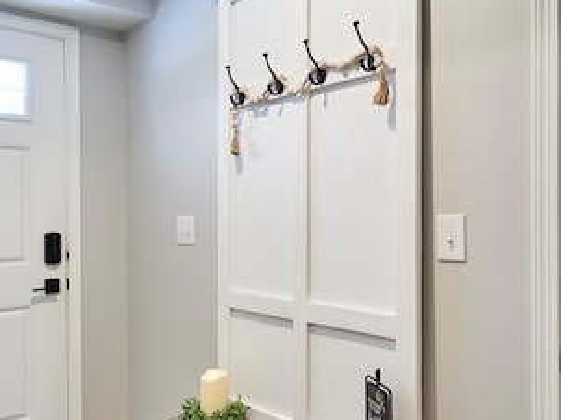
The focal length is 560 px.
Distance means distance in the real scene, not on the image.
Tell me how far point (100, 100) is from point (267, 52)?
1.17 m

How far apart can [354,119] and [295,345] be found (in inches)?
31.7

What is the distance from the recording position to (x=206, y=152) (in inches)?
95.2

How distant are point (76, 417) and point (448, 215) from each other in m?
2.14

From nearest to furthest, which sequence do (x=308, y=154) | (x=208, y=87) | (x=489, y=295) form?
(x=489, y=295)
(x=308, y=154)
(x=208, y=87)

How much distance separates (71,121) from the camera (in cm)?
272

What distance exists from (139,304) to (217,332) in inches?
26.7

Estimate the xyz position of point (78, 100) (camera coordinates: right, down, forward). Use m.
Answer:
(-1.04, -0.56, 2.75)

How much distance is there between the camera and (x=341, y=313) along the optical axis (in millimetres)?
1829

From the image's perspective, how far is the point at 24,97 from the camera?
8.46 feet

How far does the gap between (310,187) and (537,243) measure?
2.40 feet

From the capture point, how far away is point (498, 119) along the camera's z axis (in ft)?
5.01

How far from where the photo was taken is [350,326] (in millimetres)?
1804

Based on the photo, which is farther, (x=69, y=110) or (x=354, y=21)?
(x=69, y=110)

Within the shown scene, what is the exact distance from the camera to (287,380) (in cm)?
202

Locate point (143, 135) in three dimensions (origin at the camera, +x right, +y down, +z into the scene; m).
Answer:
(-0.71, -0.38, 2.81)

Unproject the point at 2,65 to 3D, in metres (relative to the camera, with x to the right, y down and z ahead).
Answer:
(-1.32, -0.69, 2.52)

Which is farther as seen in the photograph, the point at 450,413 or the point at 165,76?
the point at 165,76

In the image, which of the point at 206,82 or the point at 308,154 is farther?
the point at 206,82

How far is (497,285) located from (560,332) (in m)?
0.18

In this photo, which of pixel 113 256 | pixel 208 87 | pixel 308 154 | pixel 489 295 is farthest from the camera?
pixel 113 256

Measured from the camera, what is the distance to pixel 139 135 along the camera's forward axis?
9.29 ft

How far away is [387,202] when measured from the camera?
172 centimetres
